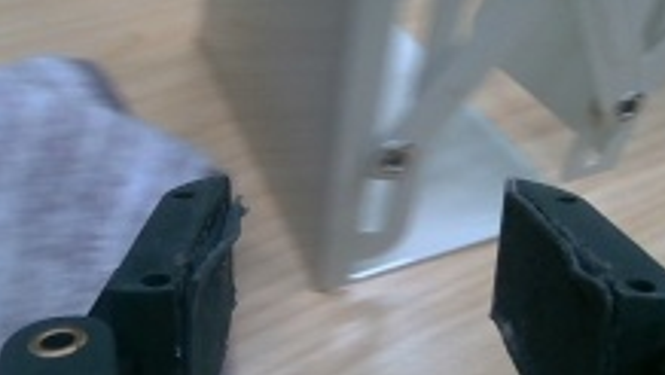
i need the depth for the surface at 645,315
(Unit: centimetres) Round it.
7 centimetres
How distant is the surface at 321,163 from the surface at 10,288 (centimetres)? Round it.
8 centimetres
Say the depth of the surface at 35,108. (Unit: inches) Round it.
6 inches
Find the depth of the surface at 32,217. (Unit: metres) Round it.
0.13 metres
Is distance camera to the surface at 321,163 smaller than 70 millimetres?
no
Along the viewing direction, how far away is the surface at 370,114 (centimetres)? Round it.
15 centimetres
